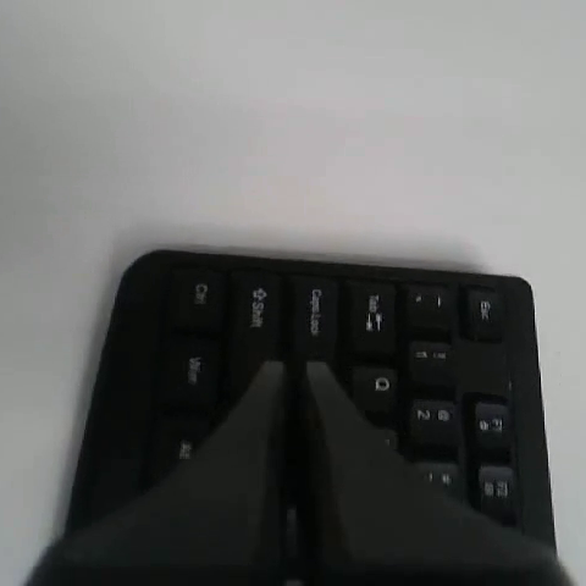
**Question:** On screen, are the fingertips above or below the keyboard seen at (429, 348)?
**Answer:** Below

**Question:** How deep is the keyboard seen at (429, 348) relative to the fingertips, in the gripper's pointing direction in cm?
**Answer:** 7.2 cm

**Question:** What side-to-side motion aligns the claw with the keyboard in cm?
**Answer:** Right by 4.5 cm

